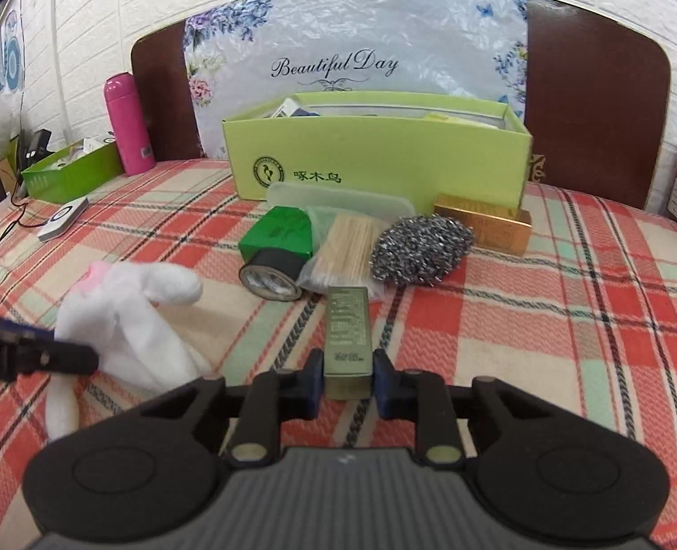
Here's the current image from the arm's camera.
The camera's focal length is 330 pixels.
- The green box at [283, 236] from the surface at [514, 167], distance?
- 18.5 cm.
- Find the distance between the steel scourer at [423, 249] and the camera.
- 20.2 cm.
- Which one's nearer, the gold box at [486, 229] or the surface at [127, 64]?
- The gold box at [486, 229].
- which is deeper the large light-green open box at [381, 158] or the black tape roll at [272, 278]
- The large light-green open box.
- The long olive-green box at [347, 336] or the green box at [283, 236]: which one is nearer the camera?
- The long olive-green box.
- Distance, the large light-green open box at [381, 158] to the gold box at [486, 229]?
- 10.2 cm.
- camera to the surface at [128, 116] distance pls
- 44.7 cm.
